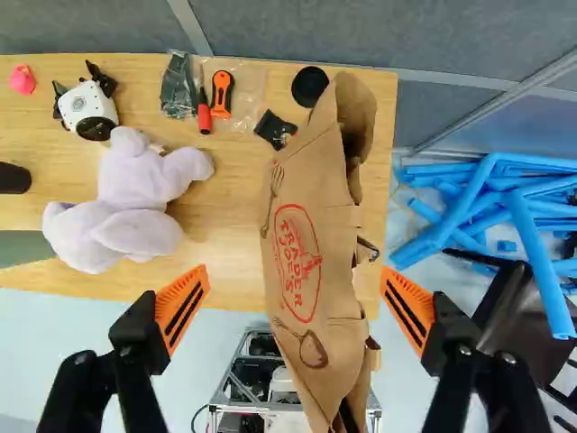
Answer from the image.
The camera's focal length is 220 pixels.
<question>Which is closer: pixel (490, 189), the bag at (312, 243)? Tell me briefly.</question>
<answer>Pretty sure it's the bag at (312, 243).</answer>
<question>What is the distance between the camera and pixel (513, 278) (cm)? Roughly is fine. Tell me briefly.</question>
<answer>Depth: 81cm.</answer>
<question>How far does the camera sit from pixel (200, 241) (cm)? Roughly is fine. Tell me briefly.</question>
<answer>Looks like 51cm.</answer>
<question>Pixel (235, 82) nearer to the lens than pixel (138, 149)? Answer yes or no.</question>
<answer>no</answer>
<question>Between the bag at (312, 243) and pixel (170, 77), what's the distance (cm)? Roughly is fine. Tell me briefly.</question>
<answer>Around 52cm, point to point.</answer>
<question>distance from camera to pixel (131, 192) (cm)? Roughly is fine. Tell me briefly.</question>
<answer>Roughly 39cm from the viewpoint.</answer>
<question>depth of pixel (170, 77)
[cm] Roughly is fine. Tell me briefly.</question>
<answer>The camera is 49cm from pixel (170, 77).</answer>
